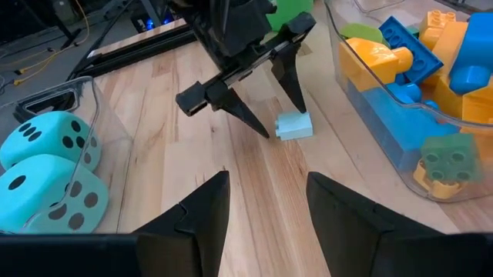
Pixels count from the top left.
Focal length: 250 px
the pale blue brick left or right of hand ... right
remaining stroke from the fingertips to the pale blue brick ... 20 cm
